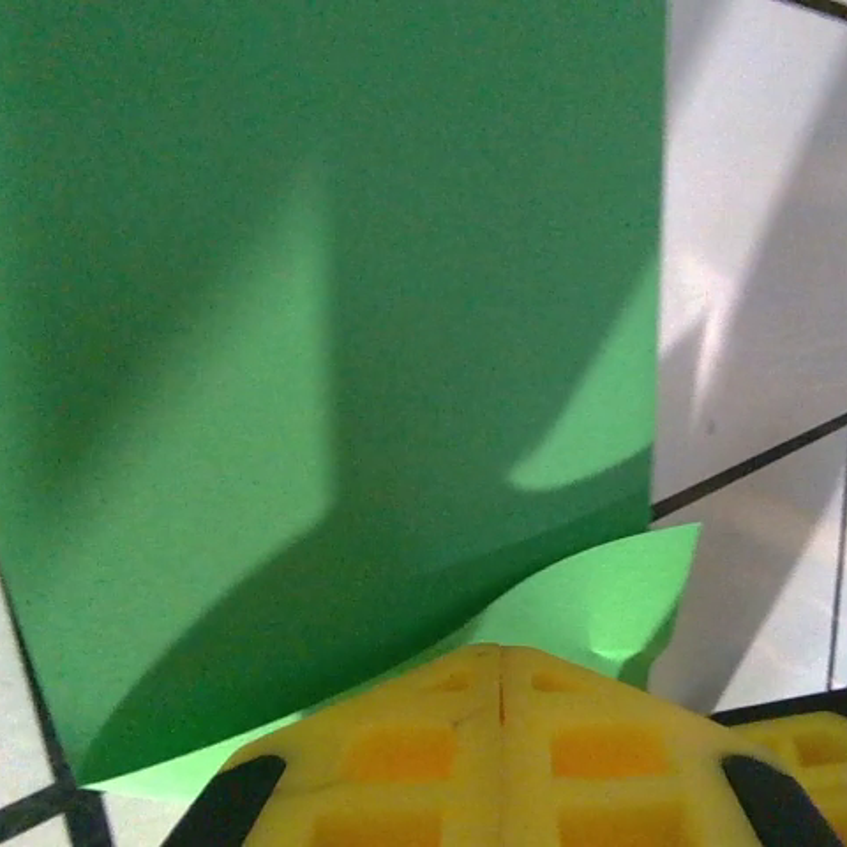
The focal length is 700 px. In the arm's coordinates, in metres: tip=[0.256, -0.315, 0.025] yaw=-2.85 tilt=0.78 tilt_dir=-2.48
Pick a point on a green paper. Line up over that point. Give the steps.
Green paper: pixel (600, 609)
Going straight down, the gripper lands at: (423, 640)
Gap right in the image ≈ 0.030 m
Gap up in the image ≈ -0.002 m
Image right, in the arm's axes = (cos(yaw), sin(yaw)) = (cos(-2.85), sin(-2.85)) = (-0.958, -0.287)
Image up, in the arm's axes = (-sin(yaw), cos(yaw)) = (0.287, -0.958)
Move = gap right * image right + gap up * image up = 0.030 * (-0.958, -0.287) + (-0.002) * (0.287, -0.958) = (-0.029, -0.007) m
Target = tip + move = (0.256, -0.315) + (-0.029, -0.007) = (0.227, -0.322) m
Length of the move = sqrt((-0.029)^2 + (-0.007)^2) = 0.030 m
Lined up before the move (within 0.02 m)? 0.030 >= 0.02, so no
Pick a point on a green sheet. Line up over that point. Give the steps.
Green sheet: pixel (292, 277)
Going straight down, the gripper lands at: (423, 640)
Gap right in the image ≈ -0.017 m
Gap up in the image ≈ 0.053 m
Image right, in the arm's axes = (cos(yaw), sin(yaw)) = (cos(-2.85), sin(-2.85)) = (-0.958, -0.287)
Image up, in the arm's axes = (-sin(yaw), cos(yaw)) = (0.287, -0.958)
Move = gap right * image right + gap up * image up = -0.017 * (-0.958, -0.287) + 0.053 * (0.287, -0.958) = (0.031, -0.046) m
Target = tip + move = (0.256, -0.315) + (0.031, -0.046) = (0.287, -0.361) m
Length of the move = sqrt(0.031^2 + (-0.046)^2) = 0.055 m
Lined up before the move (within 0.02 m)? 0.055 >= 0.02, so no
